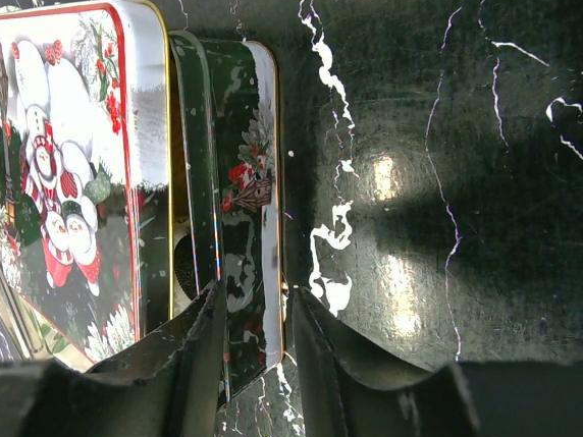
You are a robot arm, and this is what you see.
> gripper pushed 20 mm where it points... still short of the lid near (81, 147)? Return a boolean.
true
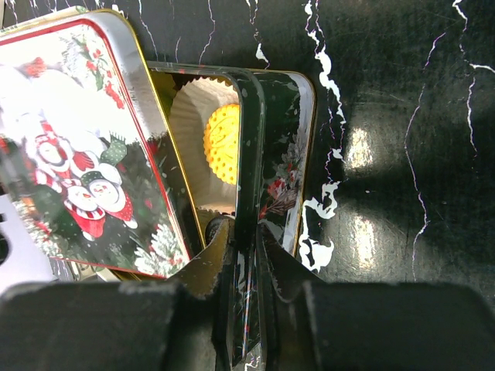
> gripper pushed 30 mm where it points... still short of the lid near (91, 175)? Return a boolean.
true
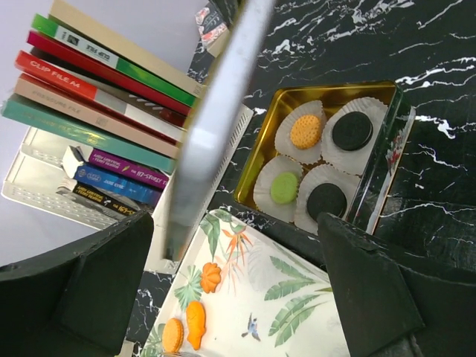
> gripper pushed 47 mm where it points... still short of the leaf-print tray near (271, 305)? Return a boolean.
false
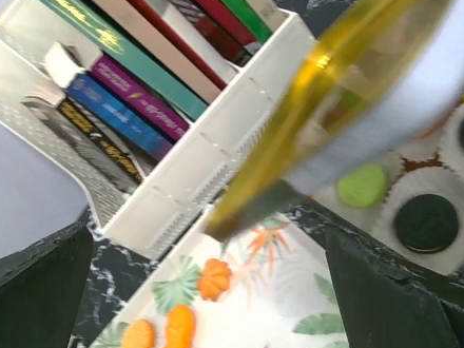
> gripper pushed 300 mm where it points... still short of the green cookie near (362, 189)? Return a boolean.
false
